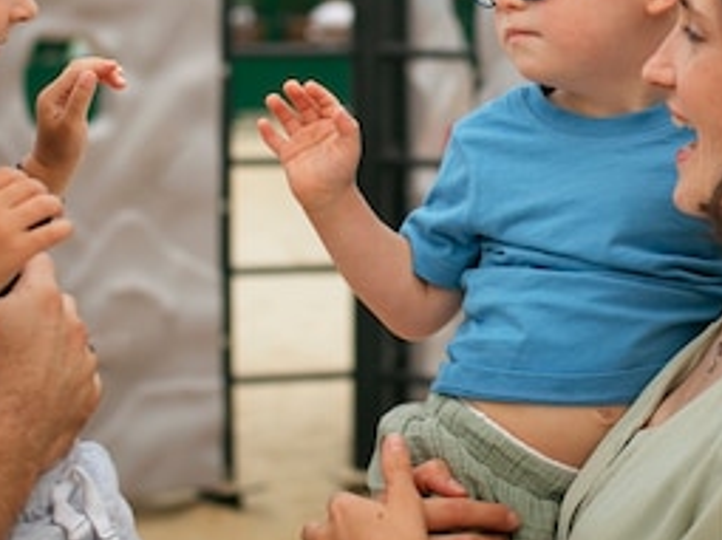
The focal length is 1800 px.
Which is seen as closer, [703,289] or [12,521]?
[12,521]

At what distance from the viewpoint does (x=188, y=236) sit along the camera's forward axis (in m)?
7.00

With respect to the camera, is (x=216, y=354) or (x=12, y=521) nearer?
(x=12, y=521)

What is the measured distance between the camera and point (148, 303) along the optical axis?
695 centimetres

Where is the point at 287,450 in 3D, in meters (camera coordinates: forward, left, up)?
(8.20, 0.34, -0.83)

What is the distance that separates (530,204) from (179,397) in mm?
5056

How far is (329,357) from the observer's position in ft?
33.0

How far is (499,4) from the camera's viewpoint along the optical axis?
2.07m

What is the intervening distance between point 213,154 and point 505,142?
4.89m

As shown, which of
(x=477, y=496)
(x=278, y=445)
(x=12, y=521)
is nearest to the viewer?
(x=12, y=521)

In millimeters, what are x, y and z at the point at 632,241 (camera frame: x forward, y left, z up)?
(2061, -310, 32)

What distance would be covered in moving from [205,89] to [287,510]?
172 centimetres

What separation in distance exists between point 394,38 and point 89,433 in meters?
1.98

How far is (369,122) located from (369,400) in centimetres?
113

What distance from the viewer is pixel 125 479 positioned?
6.95 meters

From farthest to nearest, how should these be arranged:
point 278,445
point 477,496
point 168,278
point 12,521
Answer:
1. point 278,445
2. point 168,278
3. point 477,496
4. point 12,521

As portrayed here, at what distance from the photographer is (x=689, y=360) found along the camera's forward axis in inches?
72.0

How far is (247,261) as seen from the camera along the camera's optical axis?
43.5 feet

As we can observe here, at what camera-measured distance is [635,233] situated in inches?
81.0

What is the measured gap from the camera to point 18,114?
6.48 meters

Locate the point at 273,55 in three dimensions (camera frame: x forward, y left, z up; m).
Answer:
(7.59, 0.37, 0.91)

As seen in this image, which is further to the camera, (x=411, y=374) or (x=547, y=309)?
(x=411, y=374)

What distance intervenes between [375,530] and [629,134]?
0.61 meters
